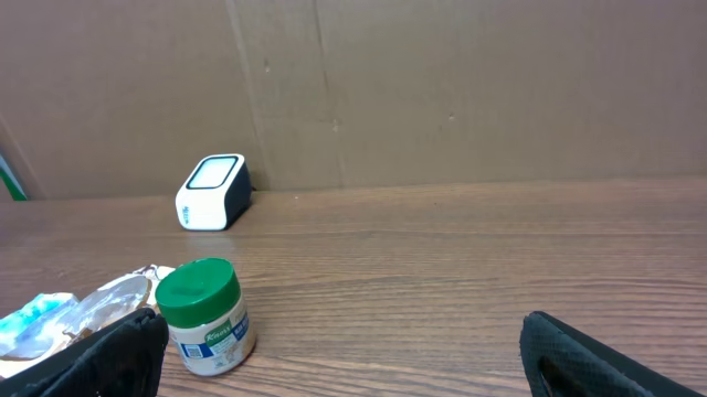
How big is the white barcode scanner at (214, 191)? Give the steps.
Physical size: about 11.5 cm
Opposite edges: (178, 191), (250, 191)
Apparent size = 250 - 178 = 72 px
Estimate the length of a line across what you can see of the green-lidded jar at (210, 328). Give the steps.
Physical size: about 10.0 cm
Opposite edges: (187, 263), (226, 370)
Apparent size = sqrt((226 - 187)^2 + (370 - 263)^2) = 114 px
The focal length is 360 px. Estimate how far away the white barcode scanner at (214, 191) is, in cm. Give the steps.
Depth = focal length * physical size / apparent size = 360 * 11.5 / 72 = 57.5 cm
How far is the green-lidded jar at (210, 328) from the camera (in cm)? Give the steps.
Depth = focal length * physical size / apparent size = 360 * 10.0 / 114 = 31.6 cm
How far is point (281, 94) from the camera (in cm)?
61.9
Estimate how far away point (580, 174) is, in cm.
56.9
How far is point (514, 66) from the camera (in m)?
0.52
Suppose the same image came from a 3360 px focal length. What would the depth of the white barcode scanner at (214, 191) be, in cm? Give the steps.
Depth = focal length * physical size / apparent size = 3360 * 11.5 / 72 = 536.7 cm
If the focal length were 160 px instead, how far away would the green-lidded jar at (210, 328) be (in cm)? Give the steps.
Depth = focal length * physical size / apparent size = 160 * 10.0 / 114 = 14.0 cm
